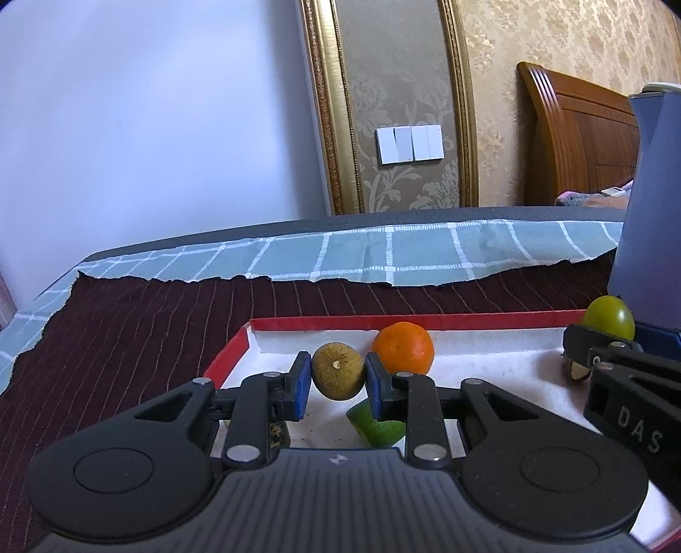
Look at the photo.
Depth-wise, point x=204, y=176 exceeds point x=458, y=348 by 54cm.
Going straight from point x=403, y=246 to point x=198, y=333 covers 27cm.
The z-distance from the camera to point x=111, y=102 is 61cm.
